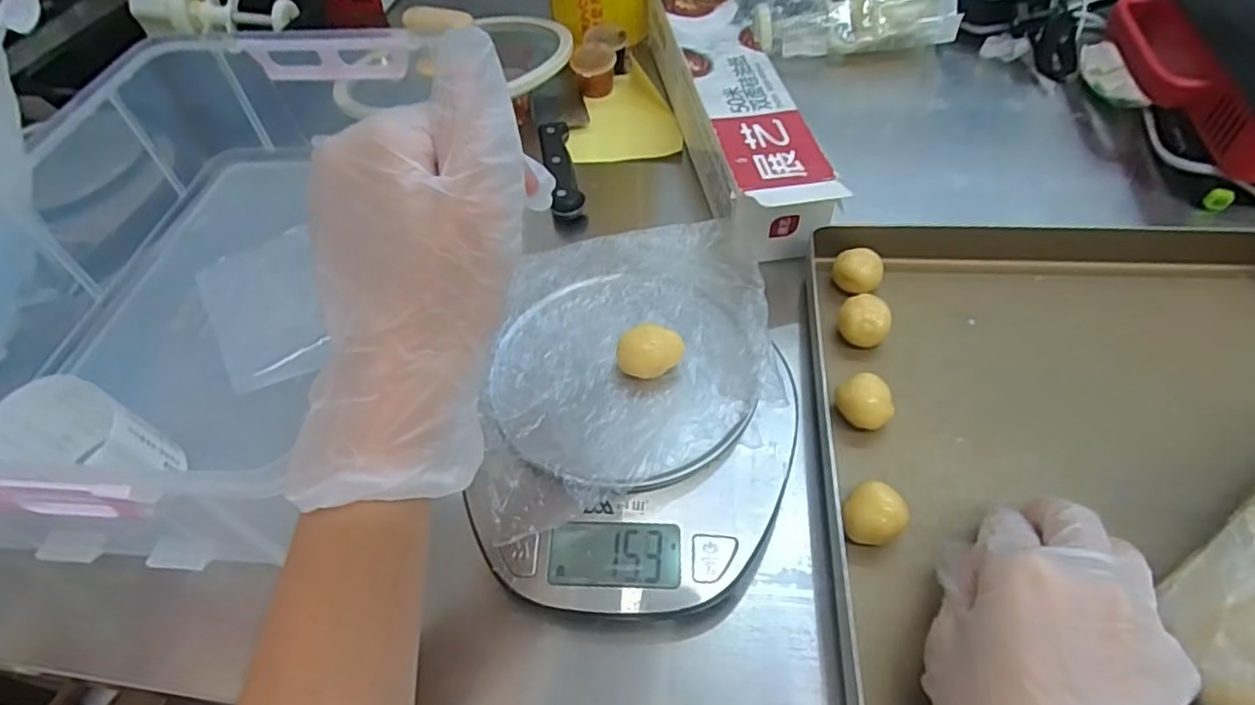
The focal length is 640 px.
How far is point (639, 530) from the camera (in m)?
0.299
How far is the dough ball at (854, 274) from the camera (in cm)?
37.7
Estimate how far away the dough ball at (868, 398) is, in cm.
32.9
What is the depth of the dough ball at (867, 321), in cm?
36.2
